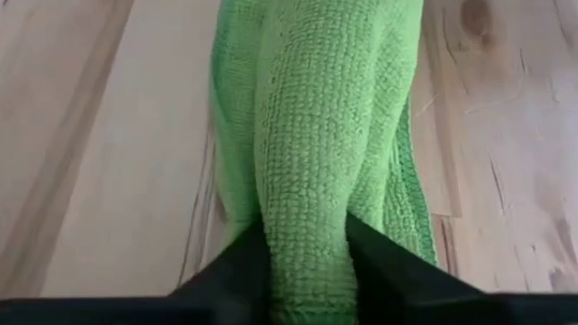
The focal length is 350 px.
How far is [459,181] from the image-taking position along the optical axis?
0.125 m

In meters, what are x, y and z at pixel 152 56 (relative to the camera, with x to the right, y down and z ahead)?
(-0.048, -0.037, 0.119)

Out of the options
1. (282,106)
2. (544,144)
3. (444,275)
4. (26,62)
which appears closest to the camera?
(444,275)

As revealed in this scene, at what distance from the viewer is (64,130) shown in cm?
10.4

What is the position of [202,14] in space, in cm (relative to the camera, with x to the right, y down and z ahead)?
(-3.3, -5.6, 12.9)

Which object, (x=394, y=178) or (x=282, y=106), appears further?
(x=394, y=178)

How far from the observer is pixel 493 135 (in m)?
0.136

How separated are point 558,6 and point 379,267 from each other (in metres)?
0.176

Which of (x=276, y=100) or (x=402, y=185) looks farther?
(x=402, y=185)

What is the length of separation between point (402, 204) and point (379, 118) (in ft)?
0.095

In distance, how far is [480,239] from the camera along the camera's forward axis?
0.119 metres

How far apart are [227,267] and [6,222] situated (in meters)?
0.070

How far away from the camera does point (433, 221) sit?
118mm

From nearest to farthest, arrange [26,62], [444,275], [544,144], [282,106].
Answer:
[444,275], [282,106], [26,62], [544,144]

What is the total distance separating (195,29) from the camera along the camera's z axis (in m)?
0.127

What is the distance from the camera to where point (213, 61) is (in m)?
0.118

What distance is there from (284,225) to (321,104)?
0.031m

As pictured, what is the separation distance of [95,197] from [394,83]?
0.094m

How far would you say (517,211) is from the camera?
0.412 feet

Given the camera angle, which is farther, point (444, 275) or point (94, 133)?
point (94, 133)

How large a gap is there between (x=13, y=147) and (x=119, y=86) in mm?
36

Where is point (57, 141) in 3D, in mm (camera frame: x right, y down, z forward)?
(-71, -7, 102)

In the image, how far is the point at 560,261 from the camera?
0.400ft
